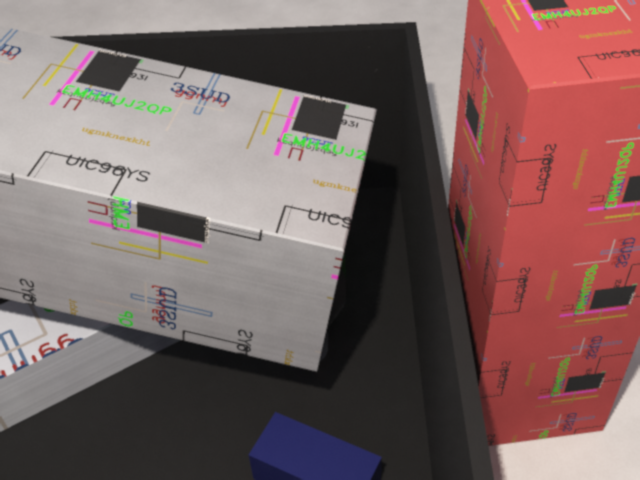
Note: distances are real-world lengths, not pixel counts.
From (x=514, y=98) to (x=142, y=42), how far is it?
25.8cm

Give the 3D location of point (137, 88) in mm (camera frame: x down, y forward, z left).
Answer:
(-69, 370, 83)

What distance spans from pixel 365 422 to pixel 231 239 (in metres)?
0.14

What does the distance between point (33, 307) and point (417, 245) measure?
0.20m

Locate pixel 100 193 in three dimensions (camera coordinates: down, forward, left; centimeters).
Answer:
(-1.8, 31.7, 8.6)

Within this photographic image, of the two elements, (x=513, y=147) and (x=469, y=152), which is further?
(x=469, y=152)

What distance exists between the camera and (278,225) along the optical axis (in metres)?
0.32

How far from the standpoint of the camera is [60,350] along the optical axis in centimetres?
40.1

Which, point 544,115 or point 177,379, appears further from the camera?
point 177,379

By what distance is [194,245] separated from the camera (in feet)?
1.07

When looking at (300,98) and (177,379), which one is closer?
(300,98)

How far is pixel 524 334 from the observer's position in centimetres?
33.5

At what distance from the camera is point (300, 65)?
46.3 cm

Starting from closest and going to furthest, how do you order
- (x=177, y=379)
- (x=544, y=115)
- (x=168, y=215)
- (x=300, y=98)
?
(x=544, y=115)
(x=168, y=215)
(x=300, y=98)
(x=177, y=379)

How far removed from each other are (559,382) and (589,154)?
0.14 meters

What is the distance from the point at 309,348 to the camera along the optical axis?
35.7 centimetres

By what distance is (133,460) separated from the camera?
0.40m

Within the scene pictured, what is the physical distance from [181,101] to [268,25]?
338 mm

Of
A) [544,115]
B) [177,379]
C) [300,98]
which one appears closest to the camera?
[544,115]

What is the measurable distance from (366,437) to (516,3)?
0.725 feet

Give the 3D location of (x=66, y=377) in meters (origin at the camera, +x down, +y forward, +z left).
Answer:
(0.070, 0.415, 0.130)

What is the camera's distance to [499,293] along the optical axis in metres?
0.31

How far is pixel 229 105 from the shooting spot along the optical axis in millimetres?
370
